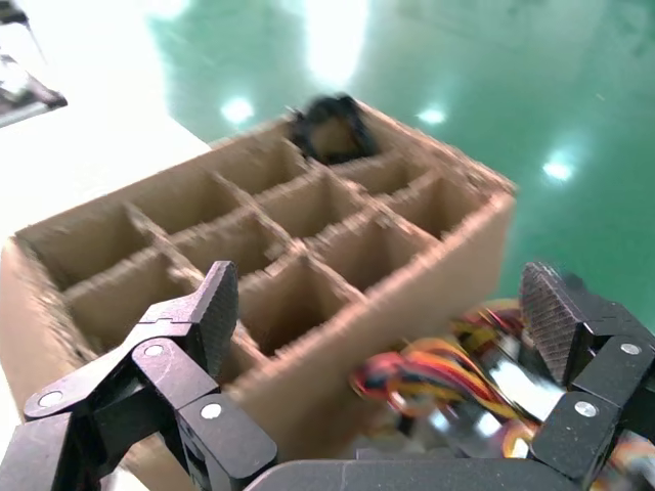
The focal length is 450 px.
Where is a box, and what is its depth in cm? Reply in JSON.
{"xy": [361, 240], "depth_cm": 44.1}
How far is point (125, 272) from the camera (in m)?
0.384
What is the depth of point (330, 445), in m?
0.377
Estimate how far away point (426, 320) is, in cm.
40.6
